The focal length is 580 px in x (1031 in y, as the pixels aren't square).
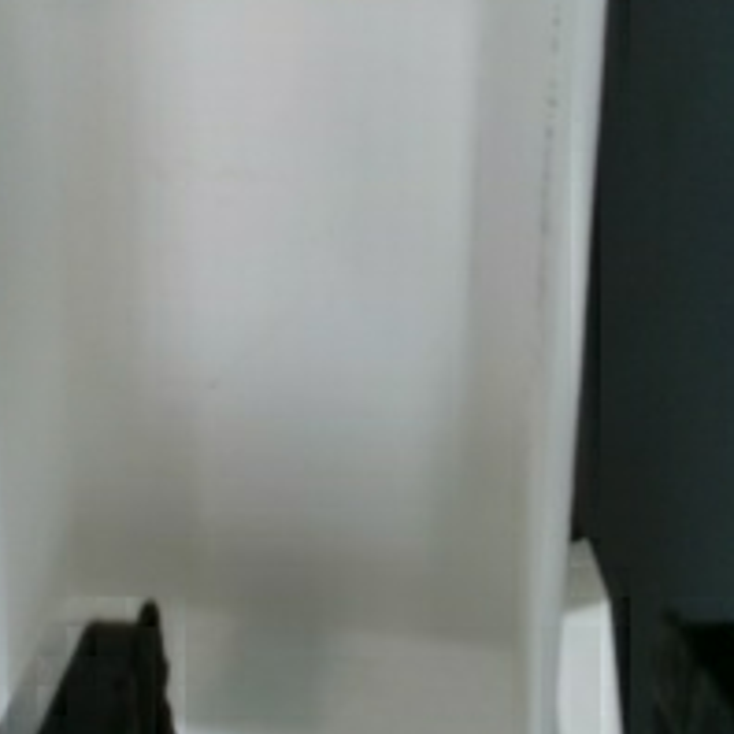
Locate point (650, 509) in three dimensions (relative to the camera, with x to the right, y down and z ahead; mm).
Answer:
(109, 31, 227)

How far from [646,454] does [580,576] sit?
3.9 cm

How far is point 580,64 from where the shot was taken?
0.205 meters

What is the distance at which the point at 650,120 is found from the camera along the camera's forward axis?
20.7 cm

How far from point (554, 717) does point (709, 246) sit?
111 millimetres

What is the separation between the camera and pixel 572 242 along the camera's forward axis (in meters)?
0.214

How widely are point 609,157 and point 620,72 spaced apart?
0.055 feet

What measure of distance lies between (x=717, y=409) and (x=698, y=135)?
0.058m

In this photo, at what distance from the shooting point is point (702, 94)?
8.06 inches

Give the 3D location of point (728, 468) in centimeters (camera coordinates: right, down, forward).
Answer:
(13.6, 2.2, 22.2)

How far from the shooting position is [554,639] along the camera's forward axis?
0.683 feet

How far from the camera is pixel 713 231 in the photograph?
211mm

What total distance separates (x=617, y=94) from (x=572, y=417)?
0.068 metres

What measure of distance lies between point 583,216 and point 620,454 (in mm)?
54

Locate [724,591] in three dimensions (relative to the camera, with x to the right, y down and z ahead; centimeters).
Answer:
(13.9, 4.9, 22.8)

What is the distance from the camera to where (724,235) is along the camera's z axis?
21.1 centimetres

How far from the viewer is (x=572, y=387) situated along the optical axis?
8.72 inches

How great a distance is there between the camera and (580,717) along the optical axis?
0.210 meters
